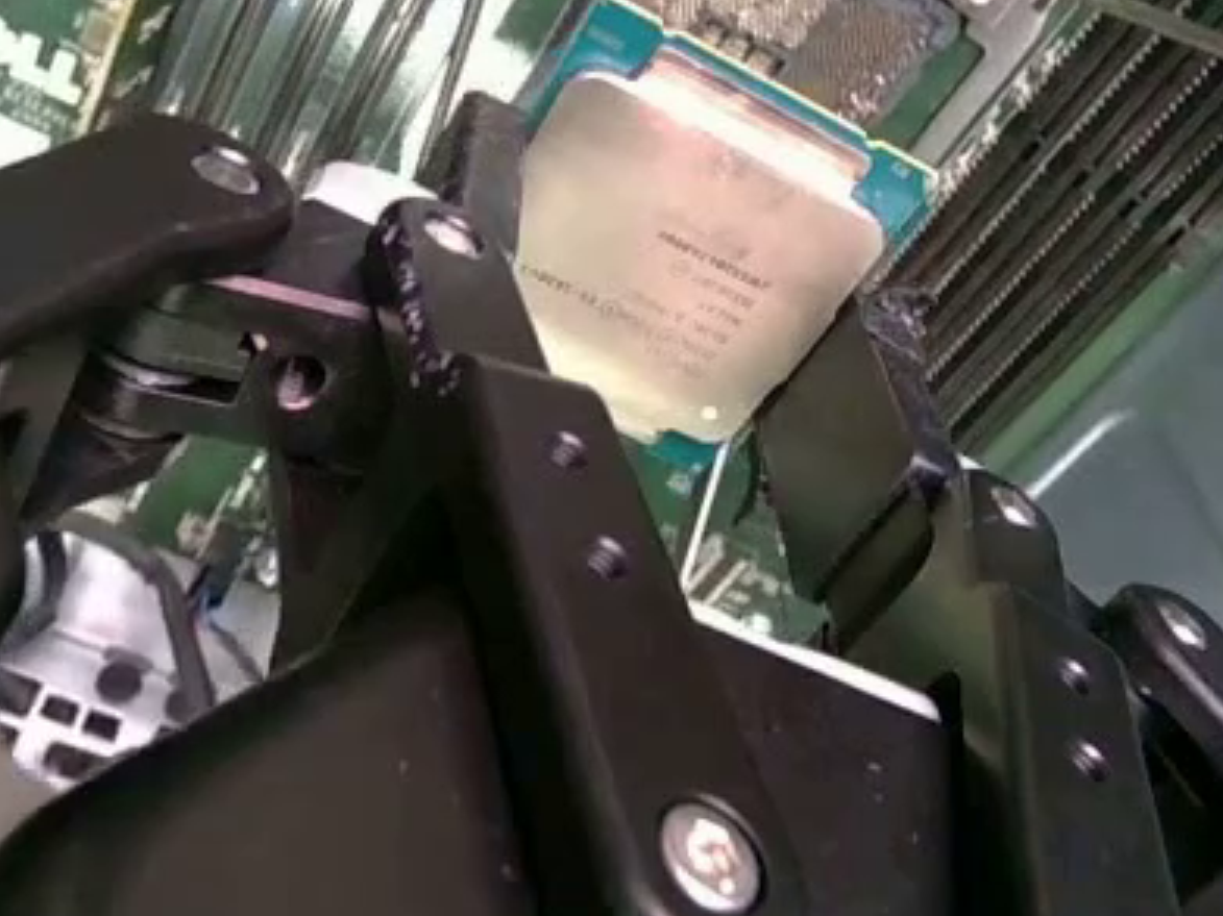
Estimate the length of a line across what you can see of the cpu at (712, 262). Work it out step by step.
Actual span ~ 4.2 cm
Opposite edges: (523, 158), (827, 326)
Span in pixels = sqrt((827 - 523)**2 + (326 - 158)**2) = 347 px
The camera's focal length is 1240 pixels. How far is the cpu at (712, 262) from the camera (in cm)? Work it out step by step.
Depth = focal length * actual span / span in pixels = 1240 * 4.2 / 347 = 15.0 cm
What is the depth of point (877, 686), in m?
0.09
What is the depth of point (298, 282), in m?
0.10
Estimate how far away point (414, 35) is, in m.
0.19
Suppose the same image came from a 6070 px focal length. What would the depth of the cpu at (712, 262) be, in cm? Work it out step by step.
Depth = focal length * actual span / span in pixels = 6070 * 4.2 / 347 = 73.5 cm
